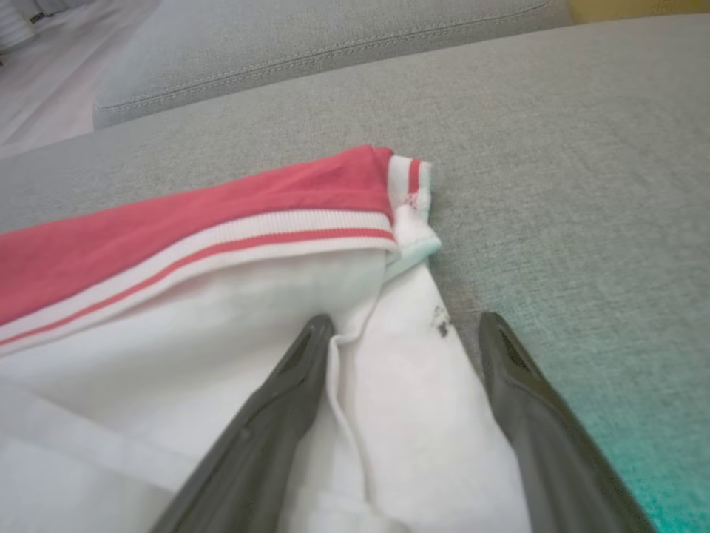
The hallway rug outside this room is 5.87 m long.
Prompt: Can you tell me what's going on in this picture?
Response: Two dark gripper fingers are positioned at a rumpled white and red piece of fabric with striped ribbed trim, lying on a grey upholstered surface.

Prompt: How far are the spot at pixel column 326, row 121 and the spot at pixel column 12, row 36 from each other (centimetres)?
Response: approx 338.1 cm

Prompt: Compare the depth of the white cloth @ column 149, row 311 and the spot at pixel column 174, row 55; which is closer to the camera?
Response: The white cloth @ column 149, row 311.

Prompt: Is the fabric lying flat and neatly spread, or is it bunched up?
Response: It is bunched up and creased.

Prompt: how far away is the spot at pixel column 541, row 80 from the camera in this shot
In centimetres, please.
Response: Somewhere near 17.3 cm.

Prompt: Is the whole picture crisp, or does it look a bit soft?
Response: A bit soft and hazy

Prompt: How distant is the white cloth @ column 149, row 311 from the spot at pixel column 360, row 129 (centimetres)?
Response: They're about 11.6 cm apart.

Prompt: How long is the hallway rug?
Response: 5.87 m

